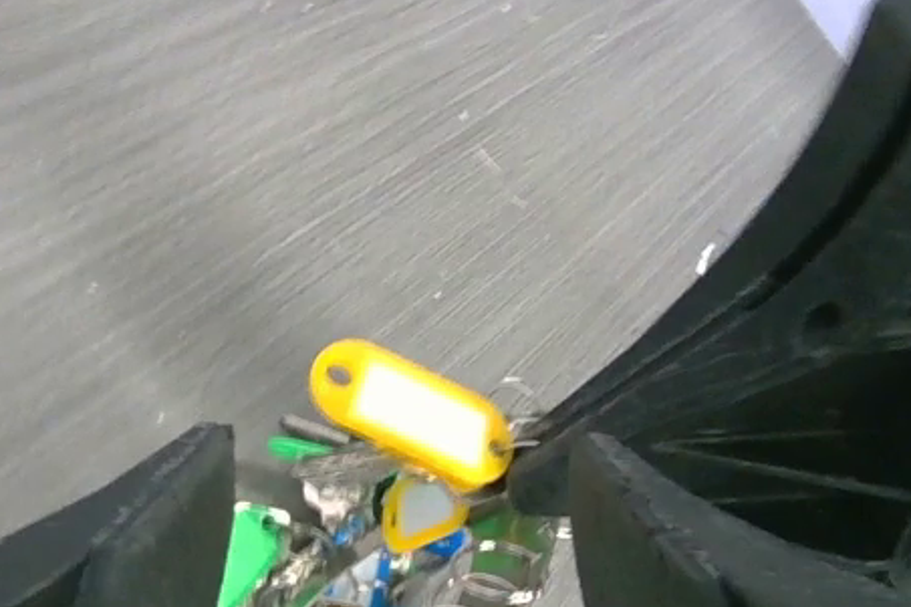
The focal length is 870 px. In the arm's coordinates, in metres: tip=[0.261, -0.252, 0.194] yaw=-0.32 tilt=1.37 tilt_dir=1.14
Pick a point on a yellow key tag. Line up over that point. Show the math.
Yellow key tag: at (422, 505)
Going straight down, the gripper lands at: (156, 602)
Offset right in the picture ≈ 0.032 m
Offset up in the picture ≈ 0.006 m
Picture right, in the arm's axes = (cos(yaw), sin(yaw)) = (cos(-0.32), sin(-0.32)) = (0.949, -0.315)
Picture up, in the arm's axes = (-sin(yaw), cos(yaw)) = (0.315, 0.949)
Move = offset right · picture right + offset up · picture up = 0.032 · (0.949, -0.315) + 0.006 · (0.315, 0.949) = (0.032, -0.004) m
Target = tip + move = (0.261, -0.252) + (0.032, -0.004) = (0.293, -0.256) m
Length of the move = √(0.032² + (-0.004)²) = 0.032 m
Lined up before moving (within 0.02 m)? 0.032 ≥ 0.02, so no
